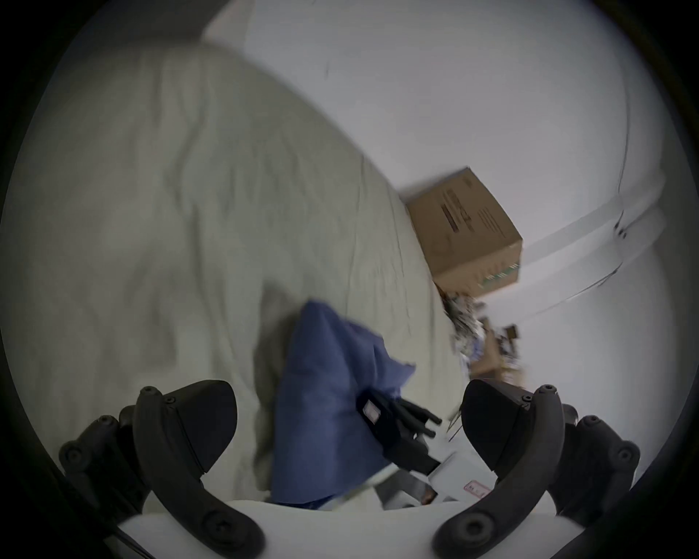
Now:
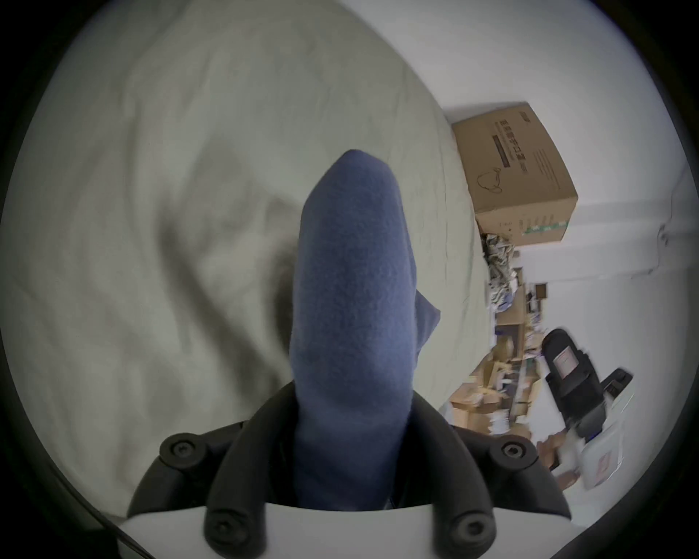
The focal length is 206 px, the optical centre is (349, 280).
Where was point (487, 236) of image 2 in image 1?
[447, 295]
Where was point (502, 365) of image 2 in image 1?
hidden
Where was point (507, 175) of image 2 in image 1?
[457, 238]
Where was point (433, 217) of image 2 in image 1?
[393, 289]
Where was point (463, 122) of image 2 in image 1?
[416, 200]
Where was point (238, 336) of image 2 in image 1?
[271, 375]
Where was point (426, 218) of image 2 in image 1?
[387, 290]
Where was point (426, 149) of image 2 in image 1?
[383, 232]
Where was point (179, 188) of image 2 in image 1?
[231, 275]
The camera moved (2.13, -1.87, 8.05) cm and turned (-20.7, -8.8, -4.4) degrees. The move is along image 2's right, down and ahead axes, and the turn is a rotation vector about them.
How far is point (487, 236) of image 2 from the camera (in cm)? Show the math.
Match in image 1: (447, 295)
Lens distortion: too large to triangulate
Depth ≈ 88.9 cm
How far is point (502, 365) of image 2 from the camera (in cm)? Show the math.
Match in image 1: hidden, so can't triangulate
Depth ≈ 123.6 cm
